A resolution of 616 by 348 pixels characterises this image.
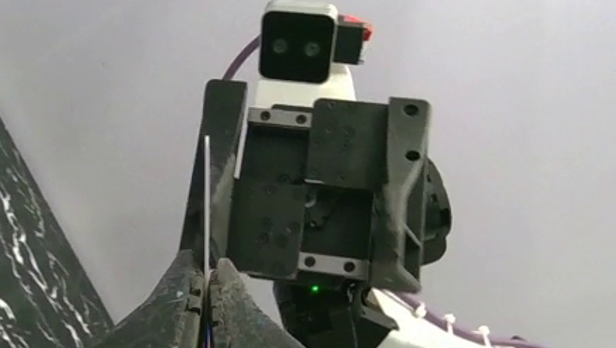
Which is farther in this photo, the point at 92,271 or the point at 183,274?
the point at 92,271

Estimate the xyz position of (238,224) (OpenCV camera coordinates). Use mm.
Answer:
(-36, 26, 312)

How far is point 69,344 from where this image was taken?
644mm

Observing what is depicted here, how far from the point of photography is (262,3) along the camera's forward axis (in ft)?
2.625

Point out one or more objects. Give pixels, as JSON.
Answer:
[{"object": "credit card", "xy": [206, 188]}]

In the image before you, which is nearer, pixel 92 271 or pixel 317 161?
pixel 317 161

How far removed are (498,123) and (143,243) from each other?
0.480 metres

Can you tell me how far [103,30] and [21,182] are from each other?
23.7 centimetres

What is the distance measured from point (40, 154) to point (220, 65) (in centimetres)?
28.1

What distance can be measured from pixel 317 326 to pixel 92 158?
52.5 cm

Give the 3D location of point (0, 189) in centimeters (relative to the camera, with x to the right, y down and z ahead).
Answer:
(-36.3, 1.8, 67.4)

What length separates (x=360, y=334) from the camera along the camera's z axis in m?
0.426

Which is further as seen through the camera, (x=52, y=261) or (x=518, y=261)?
(x=518, y=261)

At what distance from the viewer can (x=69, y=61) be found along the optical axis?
0.813 meters

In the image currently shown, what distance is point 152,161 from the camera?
806 millimetres

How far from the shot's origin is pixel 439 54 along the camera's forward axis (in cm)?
79.0

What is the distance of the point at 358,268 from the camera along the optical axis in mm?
317

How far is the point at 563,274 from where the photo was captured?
2.614ft
